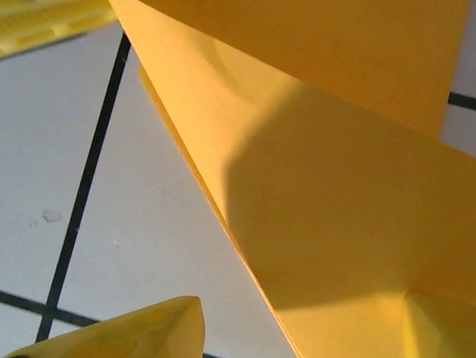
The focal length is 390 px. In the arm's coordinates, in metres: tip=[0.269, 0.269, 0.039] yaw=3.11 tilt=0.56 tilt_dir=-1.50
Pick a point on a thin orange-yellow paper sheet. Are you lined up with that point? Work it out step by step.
Thin orange-yellow paper sheet: pixel (357, 12)
Where the gripper would land: (304, 297)
Offset right in the picture ≈ 0.018 m
Offset up in the picture ≈ 0.087 m
Picture right, in the arm's axes = (cos(yaw), sin(yaw)) = (cos(3.11), sin(3.11)) = (-1.000, 0.032)
Picture up, in the arm's axes = (-sin(yaw), cos(yaw)) = (-0.032, -1.000)
Move = offset right × picture right + offset up × picture up = 0.018 × (-1.000, 0.032) + 0.087 × (-0.032, -1.000) = (-0.021, -0.086) m
Target = tip + move = (0.269, 0.269) + (-0.021, -0.086) = (0.248, 0.183) m
Distance to move = √((-0.021)² + (-0.086)²) = 0.089 m
Lined up (within 0.02 m)? 0.089 ≥ 0.02, so no
